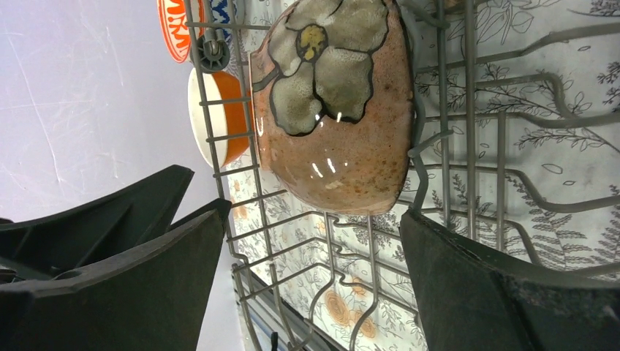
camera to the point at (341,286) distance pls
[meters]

~0.321 meters

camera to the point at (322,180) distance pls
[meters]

~0.147 meters

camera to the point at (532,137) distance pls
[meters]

~0.155 meters

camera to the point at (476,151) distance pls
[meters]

~0.179 meters

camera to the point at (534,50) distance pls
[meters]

~0.146 meters

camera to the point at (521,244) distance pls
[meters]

~0.171 meters

